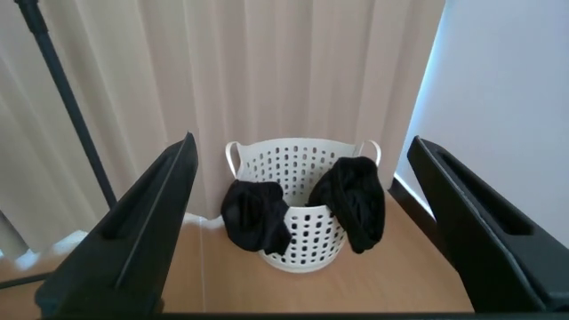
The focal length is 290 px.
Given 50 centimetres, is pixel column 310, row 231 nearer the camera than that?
No
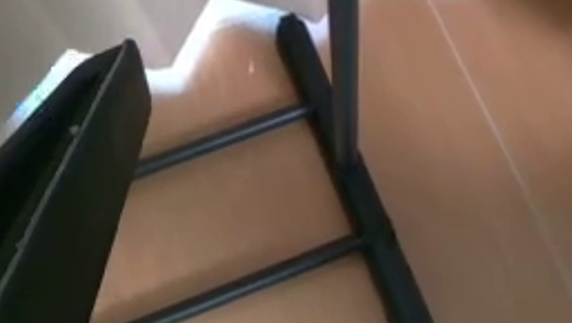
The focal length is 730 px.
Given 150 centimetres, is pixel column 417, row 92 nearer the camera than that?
Yes
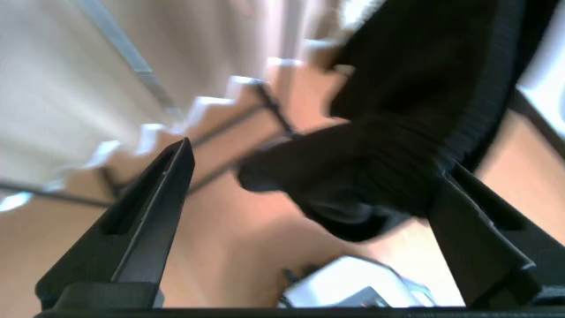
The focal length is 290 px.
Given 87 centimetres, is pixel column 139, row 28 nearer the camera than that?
Yes
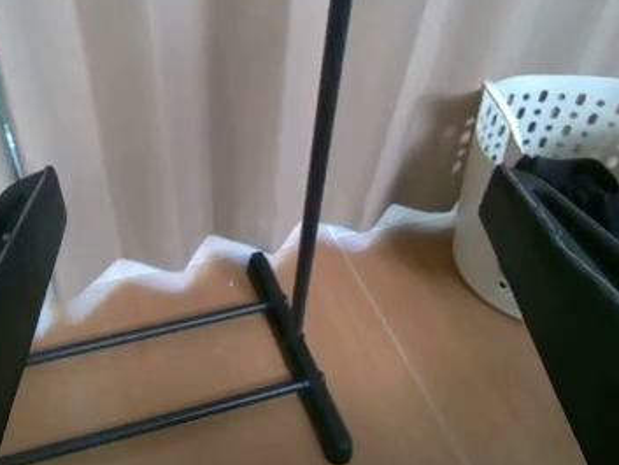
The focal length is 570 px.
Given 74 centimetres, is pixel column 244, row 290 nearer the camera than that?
No
